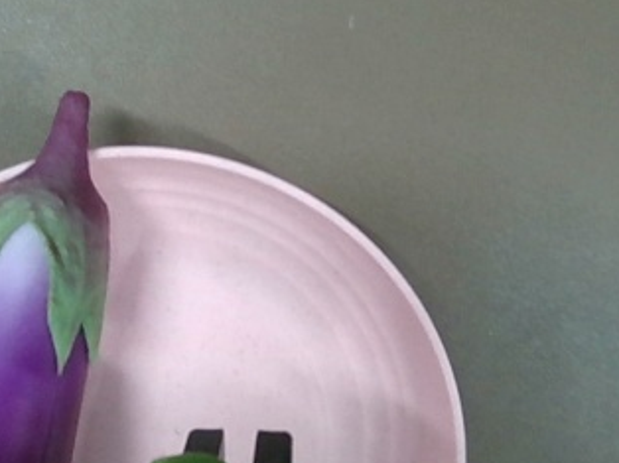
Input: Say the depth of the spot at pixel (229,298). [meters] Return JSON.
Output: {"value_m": 0.247}
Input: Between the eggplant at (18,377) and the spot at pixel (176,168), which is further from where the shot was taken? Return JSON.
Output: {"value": "spot at pixel (176,168)"}
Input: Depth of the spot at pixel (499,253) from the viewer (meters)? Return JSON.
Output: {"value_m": 0.262}
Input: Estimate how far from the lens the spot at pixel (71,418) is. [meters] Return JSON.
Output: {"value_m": 0.202}
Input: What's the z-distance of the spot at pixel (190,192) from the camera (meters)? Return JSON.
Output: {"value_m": 0.234}
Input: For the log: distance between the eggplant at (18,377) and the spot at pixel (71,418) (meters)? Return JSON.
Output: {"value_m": 0.022}
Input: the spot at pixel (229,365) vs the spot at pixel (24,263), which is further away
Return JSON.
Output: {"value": "spot at pixel (229,365)"}
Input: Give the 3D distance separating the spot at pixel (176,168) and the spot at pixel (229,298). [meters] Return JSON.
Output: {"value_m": 0.048}
